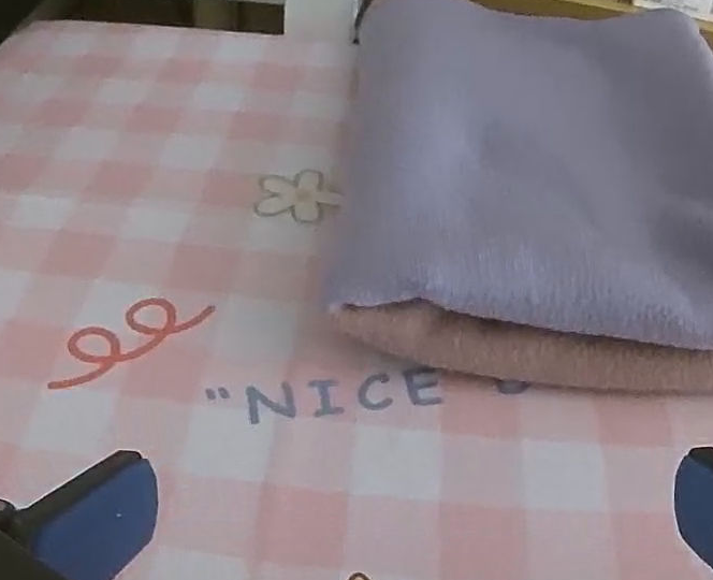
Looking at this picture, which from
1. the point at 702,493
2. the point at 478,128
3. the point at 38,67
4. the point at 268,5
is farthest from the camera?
the point at 268,5

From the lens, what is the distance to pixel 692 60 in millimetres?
320

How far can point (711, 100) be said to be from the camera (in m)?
0.295

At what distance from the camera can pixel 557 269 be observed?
0.237 metres

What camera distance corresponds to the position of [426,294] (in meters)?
0.235

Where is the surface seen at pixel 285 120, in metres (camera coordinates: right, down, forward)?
(-0.035, -0.081, 0.379)

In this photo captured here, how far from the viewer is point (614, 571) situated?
212mm

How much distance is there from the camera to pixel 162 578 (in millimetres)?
203

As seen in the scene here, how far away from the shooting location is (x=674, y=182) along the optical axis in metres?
0.268

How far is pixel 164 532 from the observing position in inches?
8.43

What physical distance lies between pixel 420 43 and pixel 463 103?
0.154 feet

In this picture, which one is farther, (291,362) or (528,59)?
(528,59)

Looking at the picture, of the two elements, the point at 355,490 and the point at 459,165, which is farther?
the point at 459,165

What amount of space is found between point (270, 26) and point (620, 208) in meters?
0.360

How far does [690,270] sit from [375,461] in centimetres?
11.7

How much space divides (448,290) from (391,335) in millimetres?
26

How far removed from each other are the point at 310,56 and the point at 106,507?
0.355 metres

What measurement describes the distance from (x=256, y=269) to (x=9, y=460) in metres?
0.117

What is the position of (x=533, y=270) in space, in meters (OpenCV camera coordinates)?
(0.053, -0.006, 0.236)

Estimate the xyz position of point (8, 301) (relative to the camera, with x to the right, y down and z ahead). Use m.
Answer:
(-0.128, 0.005, 0.276)

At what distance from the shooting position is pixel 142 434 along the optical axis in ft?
0.784

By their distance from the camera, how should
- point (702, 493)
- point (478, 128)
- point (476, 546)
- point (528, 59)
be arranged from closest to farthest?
1. point (702, 493)
2. point (476, 546)
3. point (478, 128)
4. point (528, 59)

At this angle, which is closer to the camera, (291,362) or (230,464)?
(230,464)
